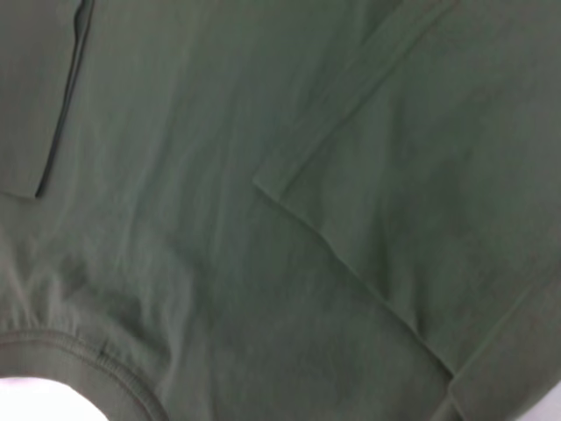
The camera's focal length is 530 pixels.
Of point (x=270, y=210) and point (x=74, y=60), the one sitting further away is point (x=74, y=60).
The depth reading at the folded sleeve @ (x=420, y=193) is 23cm.
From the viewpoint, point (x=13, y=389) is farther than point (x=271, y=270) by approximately 7cm.
